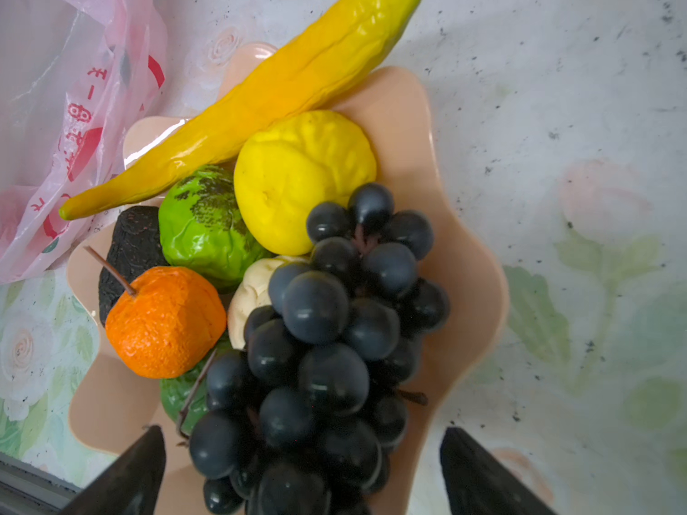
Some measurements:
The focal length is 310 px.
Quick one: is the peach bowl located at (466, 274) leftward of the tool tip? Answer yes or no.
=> no
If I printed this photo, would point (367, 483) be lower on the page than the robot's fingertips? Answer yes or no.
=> Yes.
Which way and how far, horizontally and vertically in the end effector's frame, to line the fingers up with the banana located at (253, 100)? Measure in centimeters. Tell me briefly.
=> Move 2.3 centimeters to the left and 9.0 centimeters up.
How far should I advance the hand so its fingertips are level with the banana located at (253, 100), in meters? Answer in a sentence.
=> Projected onto the approach axis, the distance from the fingertips to the banana located at (253, 100) comes to 0.112 meters.
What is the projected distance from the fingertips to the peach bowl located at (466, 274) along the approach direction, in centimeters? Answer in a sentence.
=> Along the gripper's pointing direction, the peach bowl located at (466, 274) lies ahead of the fingertips by 4.3 centimeters.
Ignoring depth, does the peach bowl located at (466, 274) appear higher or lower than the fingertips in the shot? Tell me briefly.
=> The peach bowl located at (466, 274) is higher in the shot.
